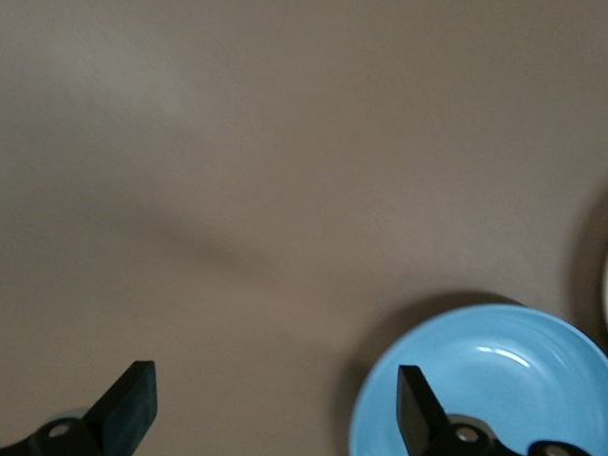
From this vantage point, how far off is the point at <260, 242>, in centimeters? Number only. 29.8
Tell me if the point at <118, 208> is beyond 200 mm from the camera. Yes
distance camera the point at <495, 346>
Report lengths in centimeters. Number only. 30.0
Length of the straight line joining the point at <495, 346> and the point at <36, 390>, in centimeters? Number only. 34.4
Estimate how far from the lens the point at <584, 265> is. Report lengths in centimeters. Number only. 30.0
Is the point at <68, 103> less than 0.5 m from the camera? Yes
